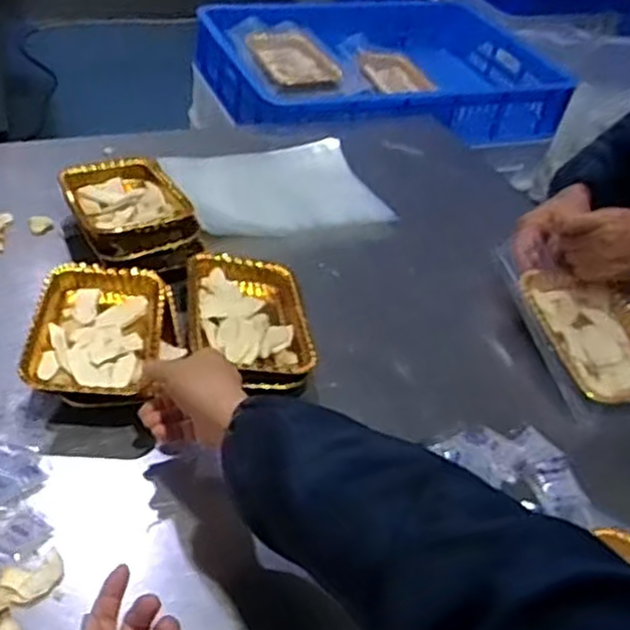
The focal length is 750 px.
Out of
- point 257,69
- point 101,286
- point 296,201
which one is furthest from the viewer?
point 257,69

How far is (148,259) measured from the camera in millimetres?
844

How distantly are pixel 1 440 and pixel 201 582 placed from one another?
0.223 meters

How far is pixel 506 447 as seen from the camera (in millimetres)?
709

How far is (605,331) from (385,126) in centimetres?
55.7

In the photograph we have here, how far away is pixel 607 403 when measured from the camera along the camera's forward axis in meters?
0.780

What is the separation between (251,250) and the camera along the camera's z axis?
0.926 metres

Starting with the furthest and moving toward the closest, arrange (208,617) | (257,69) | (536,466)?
(257,69) > (536,466) > (208,617)

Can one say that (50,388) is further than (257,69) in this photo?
No

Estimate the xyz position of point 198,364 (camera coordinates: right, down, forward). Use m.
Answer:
(-0.091, 0.038, 0.573)

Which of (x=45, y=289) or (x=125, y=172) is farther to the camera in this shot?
(x=125, y=172)

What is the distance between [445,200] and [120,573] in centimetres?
75.7

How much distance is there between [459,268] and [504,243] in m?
0.063

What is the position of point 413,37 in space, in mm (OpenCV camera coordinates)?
(220, -646, 1927)

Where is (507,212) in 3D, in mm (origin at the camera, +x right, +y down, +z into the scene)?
(253, -132, 1078)

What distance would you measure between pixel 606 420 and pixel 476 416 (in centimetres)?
12.0

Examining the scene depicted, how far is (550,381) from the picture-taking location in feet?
2.656

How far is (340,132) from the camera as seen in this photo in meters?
1.225

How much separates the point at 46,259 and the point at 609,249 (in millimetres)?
614

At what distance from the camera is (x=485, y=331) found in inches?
35.68

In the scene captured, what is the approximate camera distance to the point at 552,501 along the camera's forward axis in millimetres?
681

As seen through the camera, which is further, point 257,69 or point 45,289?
point 257,69

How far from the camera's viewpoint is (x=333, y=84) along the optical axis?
140.4 centimetres
